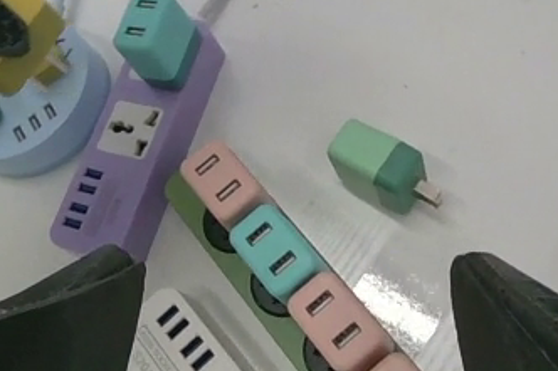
Straight-line distance, the teal plug located at 379,165 to the yellow plug located at 4,76: 18 centimetres.
When the yellow plug located at 4,76 and the teal plug located at 379,165 are compared by distance to the camera, the closer is the yellow plug.
The real-world length of the teal plug located at 379,165 comes to approximately 6 centimetres.
